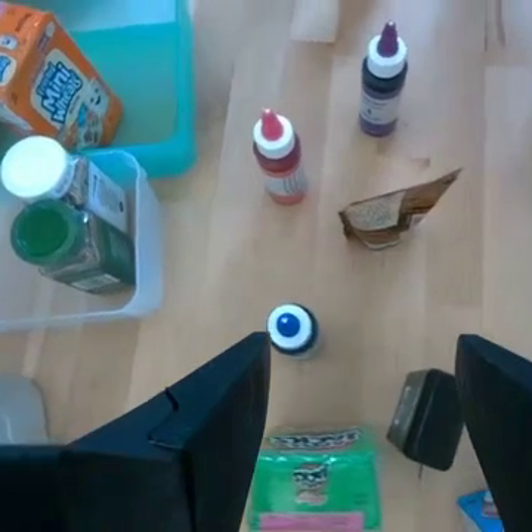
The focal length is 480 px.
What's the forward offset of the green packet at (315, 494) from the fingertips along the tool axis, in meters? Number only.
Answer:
0.097
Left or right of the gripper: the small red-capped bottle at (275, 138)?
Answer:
left
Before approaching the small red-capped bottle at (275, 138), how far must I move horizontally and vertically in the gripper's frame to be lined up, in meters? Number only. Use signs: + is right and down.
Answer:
[-0.040, -0.029]
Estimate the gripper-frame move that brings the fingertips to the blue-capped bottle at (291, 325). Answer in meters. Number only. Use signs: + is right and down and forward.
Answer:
[-0.027, 0.077, 0.168]
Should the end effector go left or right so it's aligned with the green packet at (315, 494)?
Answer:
left
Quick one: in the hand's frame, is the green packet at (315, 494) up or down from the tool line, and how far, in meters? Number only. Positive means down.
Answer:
0.139
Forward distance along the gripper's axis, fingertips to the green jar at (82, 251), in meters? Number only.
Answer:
0.205
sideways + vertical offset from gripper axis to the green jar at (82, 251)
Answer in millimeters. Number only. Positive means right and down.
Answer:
[-168, 41]
